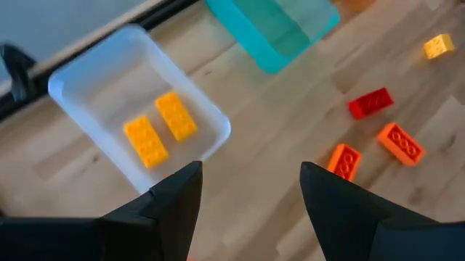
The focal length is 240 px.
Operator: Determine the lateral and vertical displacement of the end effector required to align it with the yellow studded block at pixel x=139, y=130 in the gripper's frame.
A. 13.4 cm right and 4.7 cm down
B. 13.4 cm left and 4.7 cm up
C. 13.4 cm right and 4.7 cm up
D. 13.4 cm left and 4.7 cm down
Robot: D
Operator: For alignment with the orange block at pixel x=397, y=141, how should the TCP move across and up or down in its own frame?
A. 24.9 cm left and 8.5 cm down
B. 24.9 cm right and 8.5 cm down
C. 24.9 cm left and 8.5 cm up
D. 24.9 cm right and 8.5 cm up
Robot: B
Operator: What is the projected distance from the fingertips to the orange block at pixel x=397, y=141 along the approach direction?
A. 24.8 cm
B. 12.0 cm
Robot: A
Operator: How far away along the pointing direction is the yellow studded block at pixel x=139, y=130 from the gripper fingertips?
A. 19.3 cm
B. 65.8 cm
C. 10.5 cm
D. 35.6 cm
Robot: A
